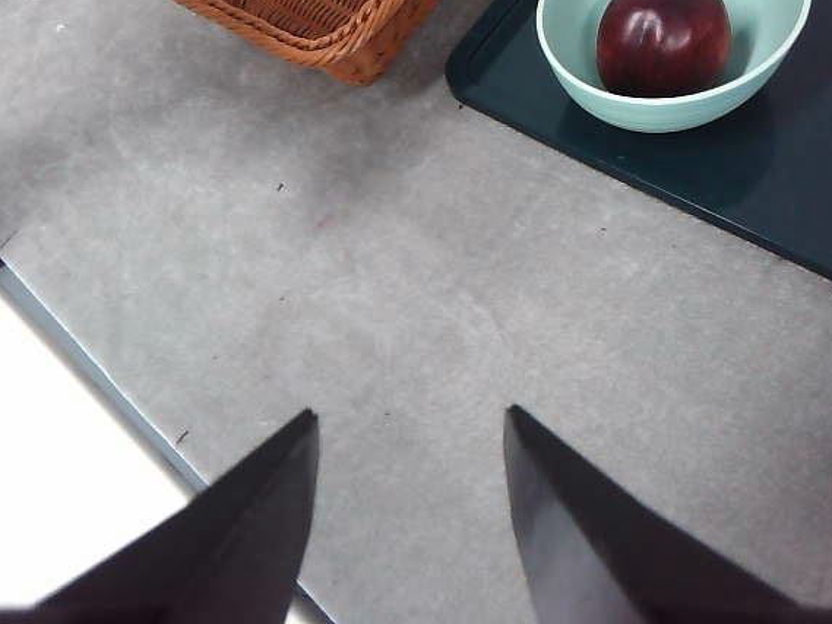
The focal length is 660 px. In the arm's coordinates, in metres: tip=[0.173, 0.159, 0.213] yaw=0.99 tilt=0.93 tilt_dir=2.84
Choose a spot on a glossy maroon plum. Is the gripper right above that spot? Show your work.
Glossy maroon plum: at (663, 32)
Where the gripper would land: (560, 547)
Gap right in the picture: about 0.077 m
Gap up in the picture: about 0.211 m
Picture right, in the arm's axes = (cos(yaw), sin(yaw)) = (cos(0.99), sin(0.99)) = (0.549, 0.836)
Picture up, in the arm's axes = (-sin(yaw), cos(yaw)) = (-0.836, 0.549)
Move = gap right * picture right + gap up * picture up = 0.077 * (0.549, 0.836) + 0.211 * (-0.836, 0.549) = (-0.134, 0.180) m
Goal = tip + move = (0.173, 0.159) + (-0.134, 0.180) = (0.039, 0.339) m
Distance to move = sqrt((-0.134)^2 + 0.180^2) = 0.224 m
Lined up (within 0.02 m)? 0.224 >= 0.02, so no
